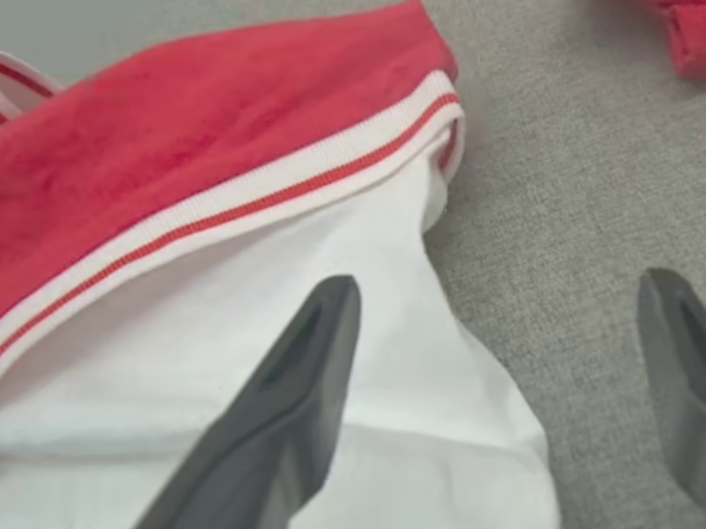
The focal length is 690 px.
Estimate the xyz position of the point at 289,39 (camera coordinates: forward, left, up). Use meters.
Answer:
(0.170, 0.016, 0.055)

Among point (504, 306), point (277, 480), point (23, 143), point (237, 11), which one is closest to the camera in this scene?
point (277, 480)

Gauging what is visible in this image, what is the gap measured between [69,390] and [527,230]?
103 millimetres

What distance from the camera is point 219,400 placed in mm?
150

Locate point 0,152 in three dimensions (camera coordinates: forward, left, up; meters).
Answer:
(0.176, 0.081, 0.027)

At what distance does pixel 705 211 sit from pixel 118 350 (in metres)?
0.129

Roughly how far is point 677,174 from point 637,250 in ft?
0.073

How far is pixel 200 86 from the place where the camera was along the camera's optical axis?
0.174 meters

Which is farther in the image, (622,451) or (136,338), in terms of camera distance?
(136,338)

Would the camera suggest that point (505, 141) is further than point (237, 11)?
No

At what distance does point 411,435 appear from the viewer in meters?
0.131

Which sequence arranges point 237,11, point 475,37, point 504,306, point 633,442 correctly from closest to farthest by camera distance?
point 633,442
point 504,306
point 475,37
point 237,11

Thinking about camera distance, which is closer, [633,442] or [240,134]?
[633,442]

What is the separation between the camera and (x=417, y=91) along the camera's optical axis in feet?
0.505

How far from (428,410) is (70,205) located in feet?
0.321

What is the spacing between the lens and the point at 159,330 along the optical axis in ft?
0.525

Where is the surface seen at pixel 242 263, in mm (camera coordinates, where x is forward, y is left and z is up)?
(161, 24, 1)

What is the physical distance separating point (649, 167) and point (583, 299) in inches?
1.50

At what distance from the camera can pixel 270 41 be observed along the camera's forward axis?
17.2 centimetres

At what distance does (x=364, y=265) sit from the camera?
0.147m

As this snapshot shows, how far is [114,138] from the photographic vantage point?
177mm

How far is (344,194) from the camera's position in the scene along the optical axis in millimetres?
156
